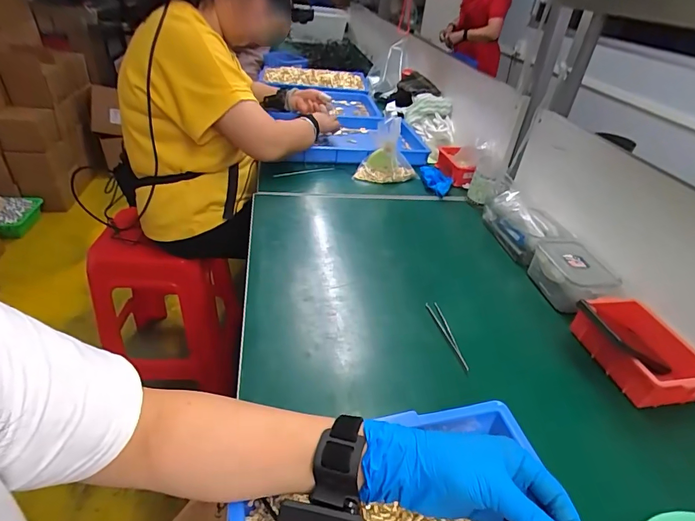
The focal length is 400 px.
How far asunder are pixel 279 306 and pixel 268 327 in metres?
0.04

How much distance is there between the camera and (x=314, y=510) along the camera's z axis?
294 millimetres

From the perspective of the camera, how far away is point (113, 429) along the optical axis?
0.907ft

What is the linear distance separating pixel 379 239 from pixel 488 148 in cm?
38.7

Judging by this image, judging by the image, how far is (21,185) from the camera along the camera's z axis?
217.2 centimetres

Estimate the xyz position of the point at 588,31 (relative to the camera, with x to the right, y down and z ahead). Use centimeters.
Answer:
(41.5, -39.5, 68.9)

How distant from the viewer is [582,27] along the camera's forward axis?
0.70m

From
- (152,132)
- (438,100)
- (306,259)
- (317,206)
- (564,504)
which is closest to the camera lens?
(564,504)

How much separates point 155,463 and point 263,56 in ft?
6.89

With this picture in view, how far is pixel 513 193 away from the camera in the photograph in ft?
2.67

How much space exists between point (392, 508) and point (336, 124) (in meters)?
0.98

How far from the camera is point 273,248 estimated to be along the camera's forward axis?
2.335ft

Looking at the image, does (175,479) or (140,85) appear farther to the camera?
(140,85)

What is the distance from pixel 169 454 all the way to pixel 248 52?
2153 mm

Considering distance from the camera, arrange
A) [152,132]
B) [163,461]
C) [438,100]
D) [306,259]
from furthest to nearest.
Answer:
[438,100] > [152,132] > [306,259] > [163,461]

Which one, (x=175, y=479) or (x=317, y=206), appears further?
(x=317, y=206)

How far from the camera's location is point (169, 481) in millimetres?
319

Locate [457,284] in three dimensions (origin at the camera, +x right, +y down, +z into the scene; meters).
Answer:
(0.212, 0.046, 0.771)

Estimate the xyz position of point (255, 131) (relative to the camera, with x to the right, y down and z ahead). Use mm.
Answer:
(-206, -291, 902)

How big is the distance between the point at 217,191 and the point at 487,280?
0.68 metres

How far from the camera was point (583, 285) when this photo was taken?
59.6cm

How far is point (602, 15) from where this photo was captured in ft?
2.18

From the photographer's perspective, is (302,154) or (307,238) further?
(302,154)
